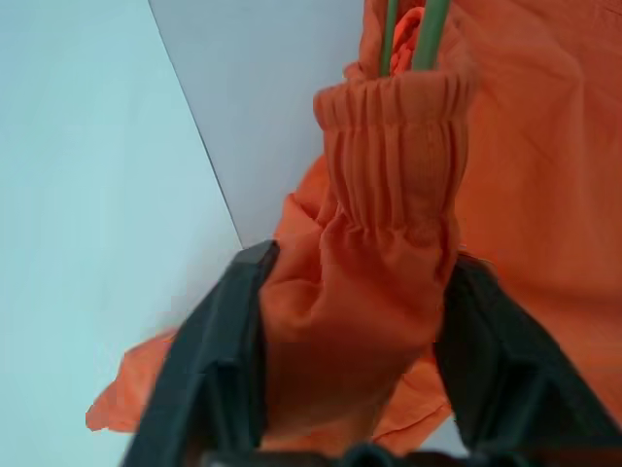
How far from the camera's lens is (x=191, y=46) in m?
0.33

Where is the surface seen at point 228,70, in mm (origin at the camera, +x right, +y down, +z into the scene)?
(-68, -133, 311)

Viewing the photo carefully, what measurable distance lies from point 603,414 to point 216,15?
1.172ft

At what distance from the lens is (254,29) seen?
0.997 feet

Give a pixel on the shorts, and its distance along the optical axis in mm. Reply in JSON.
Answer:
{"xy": [389, 244], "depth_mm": 70}

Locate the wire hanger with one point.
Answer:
(428, 33)

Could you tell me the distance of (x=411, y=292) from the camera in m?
0.07

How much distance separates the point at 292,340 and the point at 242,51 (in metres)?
0.30

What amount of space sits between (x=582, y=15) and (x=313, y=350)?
0.25m

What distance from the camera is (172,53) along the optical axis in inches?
13.25

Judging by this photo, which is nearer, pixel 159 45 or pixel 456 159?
pixel 456 159

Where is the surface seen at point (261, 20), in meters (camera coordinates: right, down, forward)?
(-0.040, -0.169, 0.302)

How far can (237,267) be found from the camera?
78mm

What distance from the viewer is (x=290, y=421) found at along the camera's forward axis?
0.249ft

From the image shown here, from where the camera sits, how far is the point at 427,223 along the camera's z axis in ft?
0.23

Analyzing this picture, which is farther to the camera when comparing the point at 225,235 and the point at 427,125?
the point at 225,235

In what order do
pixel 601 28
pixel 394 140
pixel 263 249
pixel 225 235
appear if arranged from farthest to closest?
pixel 225 235 → pixel 601 28 → pixel 263 249 → pixel 394 140

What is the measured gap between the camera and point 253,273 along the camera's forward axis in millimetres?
75
